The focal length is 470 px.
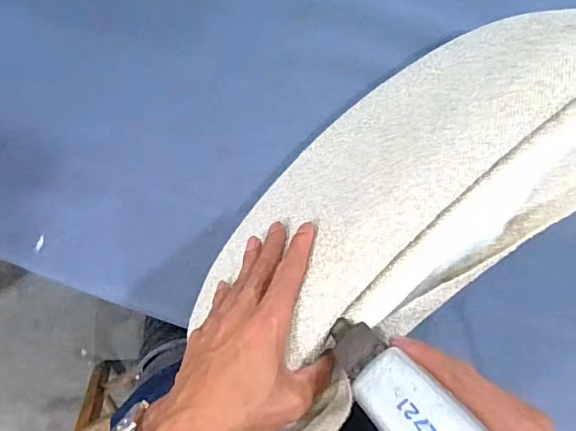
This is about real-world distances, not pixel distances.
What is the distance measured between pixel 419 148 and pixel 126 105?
11.61 inches

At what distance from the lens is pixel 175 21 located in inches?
18.27

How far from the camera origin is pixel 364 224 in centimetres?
33.4

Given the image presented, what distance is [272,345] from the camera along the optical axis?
1.006ft

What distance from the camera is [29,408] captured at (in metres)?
1.219

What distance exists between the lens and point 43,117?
0.466 metres

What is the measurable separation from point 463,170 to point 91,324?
44.70 inches

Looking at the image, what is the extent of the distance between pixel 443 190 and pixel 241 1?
0.297 metres

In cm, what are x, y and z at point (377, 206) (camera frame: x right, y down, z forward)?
(6.2, -0.7, 33.7)

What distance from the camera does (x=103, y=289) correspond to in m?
0.489

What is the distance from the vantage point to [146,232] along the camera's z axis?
1.607ft

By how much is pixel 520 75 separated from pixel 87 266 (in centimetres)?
43.0

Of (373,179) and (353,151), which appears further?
(353,151)

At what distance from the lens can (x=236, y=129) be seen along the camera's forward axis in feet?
1.638

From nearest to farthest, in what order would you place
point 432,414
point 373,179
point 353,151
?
point 432,414, point 373,179, point 353,151

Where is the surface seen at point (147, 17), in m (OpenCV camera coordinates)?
(-0.141, -0.198, 0.458)

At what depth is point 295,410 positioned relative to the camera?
0.305 m

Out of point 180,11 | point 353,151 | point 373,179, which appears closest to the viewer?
point 373,179

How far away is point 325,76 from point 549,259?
316 mm

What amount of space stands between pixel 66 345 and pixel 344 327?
111.8 cm

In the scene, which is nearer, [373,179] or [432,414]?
[432,414]

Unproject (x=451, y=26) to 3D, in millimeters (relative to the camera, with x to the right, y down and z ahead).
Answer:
(177, -207, 521)

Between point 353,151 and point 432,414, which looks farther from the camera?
point 353,151
